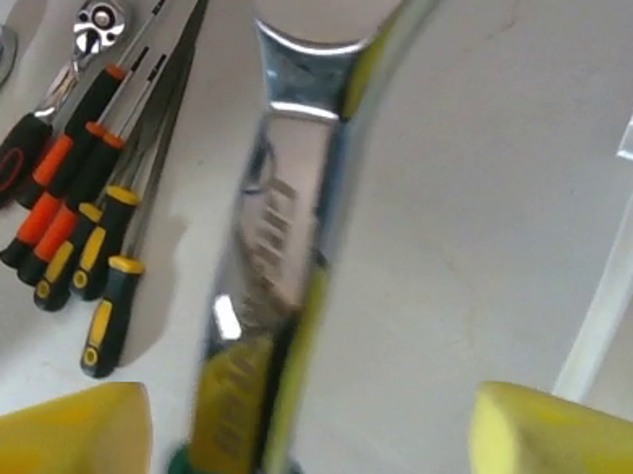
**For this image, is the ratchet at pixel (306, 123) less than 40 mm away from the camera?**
No.

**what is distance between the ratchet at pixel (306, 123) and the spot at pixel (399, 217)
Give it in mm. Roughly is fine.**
189 mm.

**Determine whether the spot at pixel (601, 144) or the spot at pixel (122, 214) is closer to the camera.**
The spot at pixel (601, 144).

